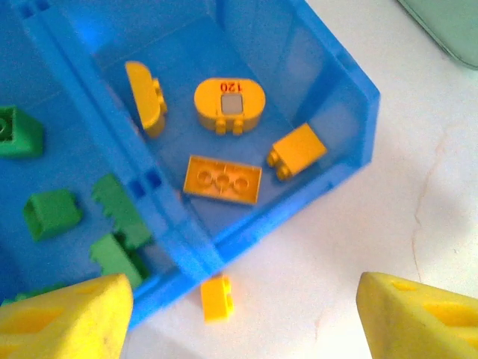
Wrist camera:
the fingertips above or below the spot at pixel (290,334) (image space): Above
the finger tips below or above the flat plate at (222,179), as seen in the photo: Below
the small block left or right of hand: Right
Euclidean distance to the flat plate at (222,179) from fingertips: 17 cm
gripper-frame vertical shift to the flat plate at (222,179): Down by 4 cm
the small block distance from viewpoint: 25 cm
